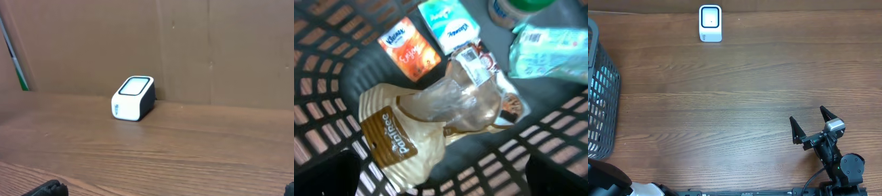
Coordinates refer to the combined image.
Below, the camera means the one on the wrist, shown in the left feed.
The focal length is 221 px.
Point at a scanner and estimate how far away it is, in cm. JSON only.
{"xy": [133, 98], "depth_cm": 57.6}
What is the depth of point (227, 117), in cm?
57.5
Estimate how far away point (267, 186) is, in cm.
34.5
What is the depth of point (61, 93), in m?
0.892
